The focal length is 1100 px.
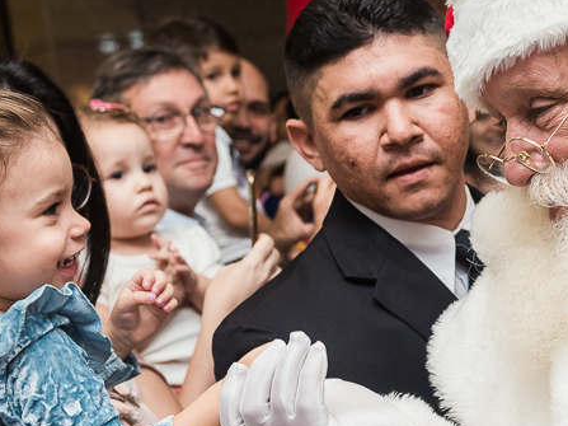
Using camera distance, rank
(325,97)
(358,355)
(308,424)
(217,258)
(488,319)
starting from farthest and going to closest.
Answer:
(217,258) > (325,97) > (358,355) > (488,319) > (308,424)

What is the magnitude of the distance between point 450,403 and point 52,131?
786 mm

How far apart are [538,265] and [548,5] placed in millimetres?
378

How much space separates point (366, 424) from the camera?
1.45m

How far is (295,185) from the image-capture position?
3603 mm

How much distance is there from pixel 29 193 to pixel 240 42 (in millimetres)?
4617

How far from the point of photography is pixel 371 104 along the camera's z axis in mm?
2322

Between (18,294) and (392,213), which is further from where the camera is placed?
(392,213)

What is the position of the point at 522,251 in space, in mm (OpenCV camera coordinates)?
(369, 58, 1668)

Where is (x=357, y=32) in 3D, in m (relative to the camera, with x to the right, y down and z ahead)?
(0.16, -0.38, 2.34)

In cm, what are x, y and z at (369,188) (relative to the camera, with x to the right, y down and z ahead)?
(18, -5, 227)

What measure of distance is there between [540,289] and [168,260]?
4.18 ft

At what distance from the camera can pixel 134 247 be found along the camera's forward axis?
10.1 feet

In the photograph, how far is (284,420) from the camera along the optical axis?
4.47 ft

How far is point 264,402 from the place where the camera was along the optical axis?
136cm

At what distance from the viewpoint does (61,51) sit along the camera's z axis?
5.71 meters

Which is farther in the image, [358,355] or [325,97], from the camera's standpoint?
[325,97]

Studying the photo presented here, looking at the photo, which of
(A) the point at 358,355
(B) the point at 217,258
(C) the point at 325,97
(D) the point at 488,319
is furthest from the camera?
(B) the point at 217,258

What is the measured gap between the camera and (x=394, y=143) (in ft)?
7.35

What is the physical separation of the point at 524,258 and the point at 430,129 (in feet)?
2.23

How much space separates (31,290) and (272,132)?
317 centimetres

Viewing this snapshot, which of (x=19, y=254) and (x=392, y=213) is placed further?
(x=392, y=213)

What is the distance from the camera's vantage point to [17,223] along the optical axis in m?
1.77
